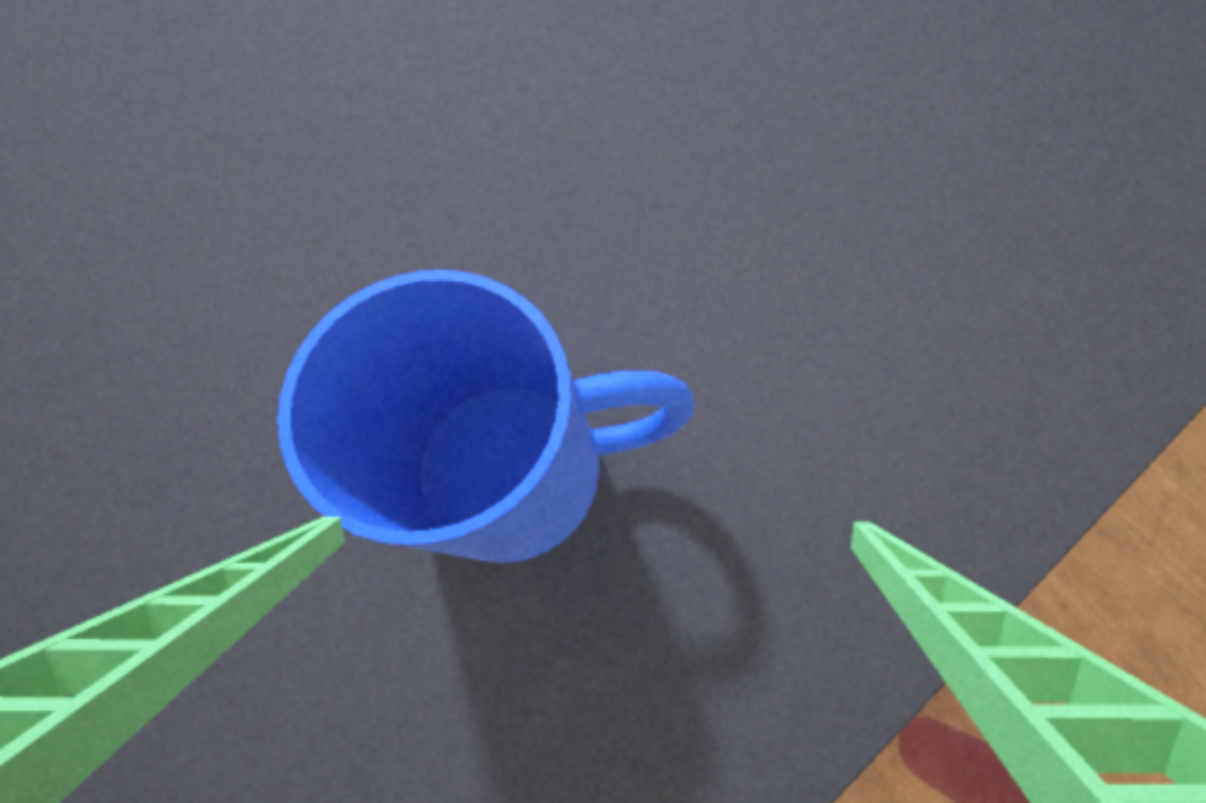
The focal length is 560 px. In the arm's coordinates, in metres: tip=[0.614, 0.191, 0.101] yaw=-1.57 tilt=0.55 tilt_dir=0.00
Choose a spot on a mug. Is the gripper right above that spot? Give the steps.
Mug: at (455, 418)
Spot straight below the gripper: (621, 560)
Gap right in the picture ≈ -0.071 m
Gap up in the picture ≈ 0.056 m
Picture right, in the arm's axes = (cos(yaw), sin(yaw)) = (cos(-1.57), sin(-1.57)) = (0.001, -1.000)
Picture up, in the arm's axes = (-sin(yaw), cos(yaw)) = (1.000, 0.001)
Move = gap right * picture right + gap up * picture up = -0.071 * (0.001, -1.000) + 0.056 * (1.000, 0.001) = (0.056, 0.071) m
Goal = tip + move = (0.614, 0.191) + (0.056, 0.071) = (0.670, 0.262) m
Distance to move = sqrt(0.056^2 + 0.071^2) = 0.090 m
Lined up (within 0.02 m)? 0.090 >= 0.02, so no
